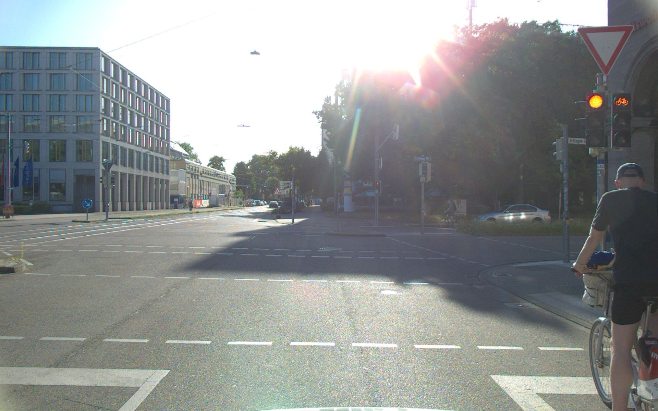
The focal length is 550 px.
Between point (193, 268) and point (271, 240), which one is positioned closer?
point (193, 268)

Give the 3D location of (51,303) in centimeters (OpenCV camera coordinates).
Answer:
(-424, 145, 830)

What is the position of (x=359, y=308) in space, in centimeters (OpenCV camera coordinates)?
(38, 154, 837)

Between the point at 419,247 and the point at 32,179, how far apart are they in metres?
70.6

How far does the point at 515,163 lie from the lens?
49656 mm

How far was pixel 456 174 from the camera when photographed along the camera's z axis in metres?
46.5

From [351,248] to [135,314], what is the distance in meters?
11.8

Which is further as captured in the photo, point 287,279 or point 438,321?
point 287,279

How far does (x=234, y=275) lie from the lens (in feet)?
39.1

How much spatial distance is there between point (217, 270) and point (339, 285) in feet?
11.4

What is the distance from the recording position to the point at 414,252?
1782cm

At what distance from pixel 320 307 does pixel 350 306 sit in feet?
1.57

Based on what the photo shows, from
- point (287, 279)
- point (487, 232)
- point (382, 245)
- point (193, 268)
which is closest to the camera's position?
point (287, 279)

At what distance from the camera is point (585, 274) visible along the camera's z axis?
430cm

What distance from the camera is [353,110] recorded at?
56634 millimetres

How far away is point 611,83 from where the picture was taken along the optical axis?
14.5 m

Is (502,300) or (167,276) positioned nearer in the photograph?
(502,300)

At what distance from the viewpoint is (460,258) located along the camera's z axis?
16195 millimetres

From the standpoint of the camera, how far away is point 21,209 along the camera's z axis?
67569 millimetres

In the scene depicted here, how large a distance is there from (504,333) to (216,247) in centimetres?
1283

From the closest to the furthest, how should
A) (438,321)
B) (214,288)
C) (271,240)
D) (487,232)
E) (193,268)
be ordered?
(438,321)
(214,288)
(193,268)
(271,240)
(487,232)

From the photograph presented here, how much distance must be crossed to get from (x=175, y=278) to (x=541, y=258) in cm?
1072

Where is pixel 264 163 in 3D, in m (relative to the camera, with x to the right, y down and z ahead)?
(-9.89, -5.26, 78.61)
